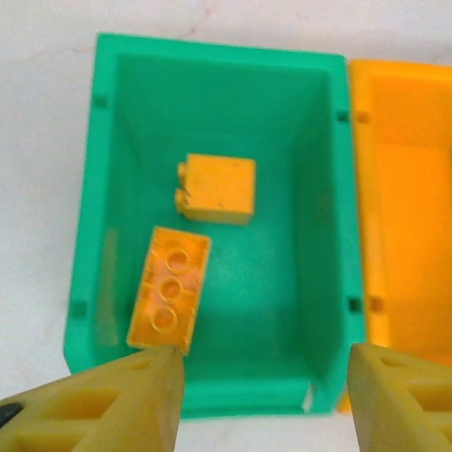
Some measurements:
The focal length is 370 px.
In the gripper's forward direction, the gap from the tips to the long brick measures 9.7 cm.
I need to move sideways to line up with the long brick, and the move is 5.1 cm left.
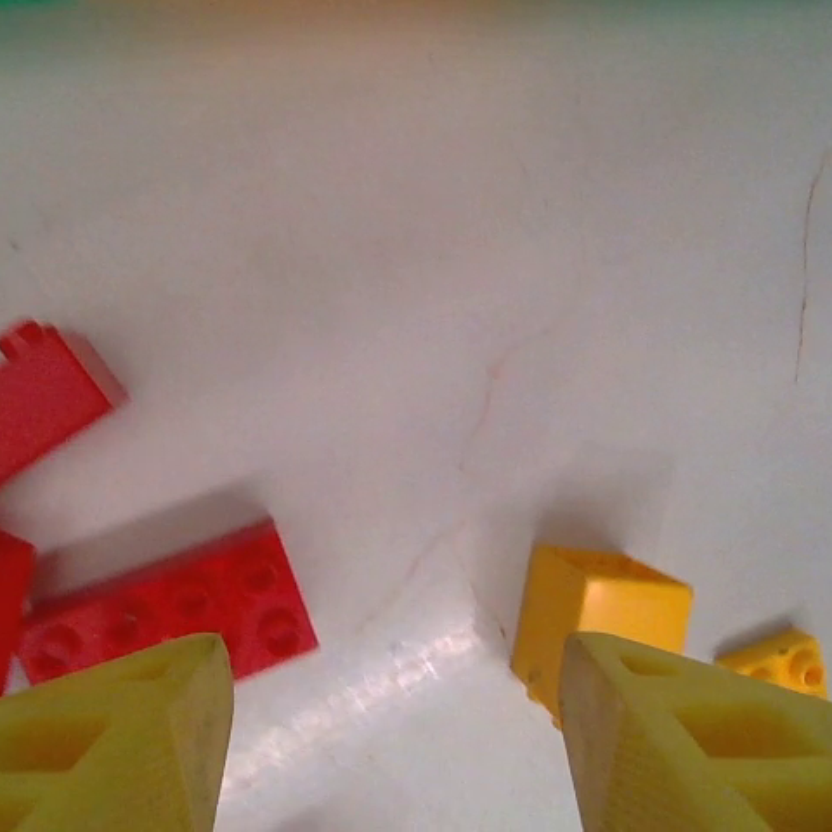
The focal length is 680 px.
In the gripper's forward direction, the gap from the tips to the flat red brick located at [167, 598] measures 5.3 cm.
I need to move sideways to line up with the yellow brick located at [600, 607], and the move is 5.2 cm right.
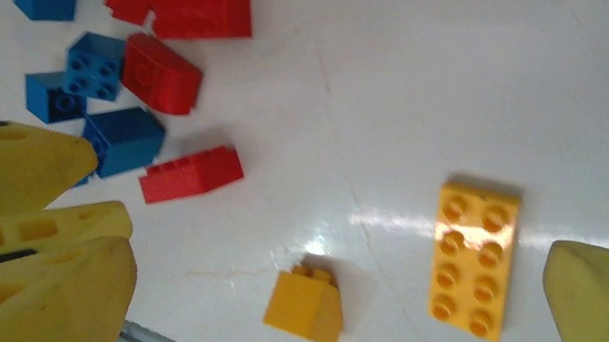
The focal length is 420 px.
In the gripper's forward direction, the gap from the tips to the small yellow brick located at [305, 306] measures 7.7 cm.
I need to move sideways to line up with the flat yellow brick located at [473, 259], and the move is 5.6 cm right.
